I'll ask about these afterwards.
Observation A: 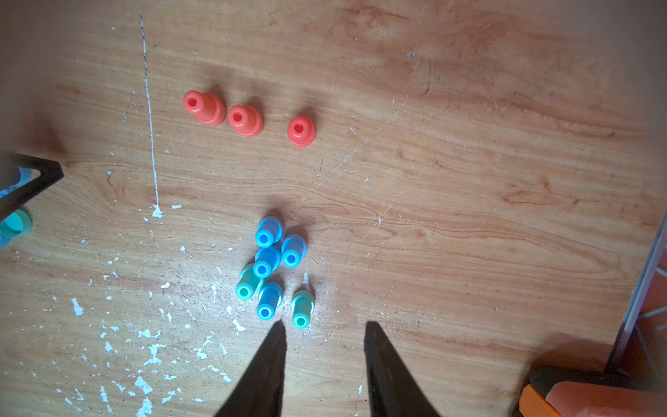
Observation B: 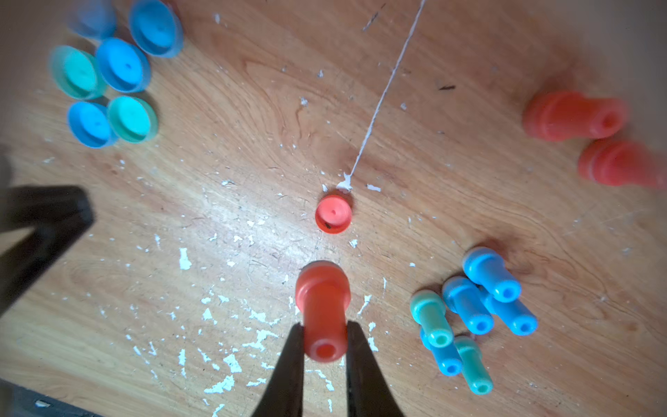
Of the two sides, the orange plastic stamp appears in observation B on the right.
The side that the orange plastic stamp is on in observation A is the left.
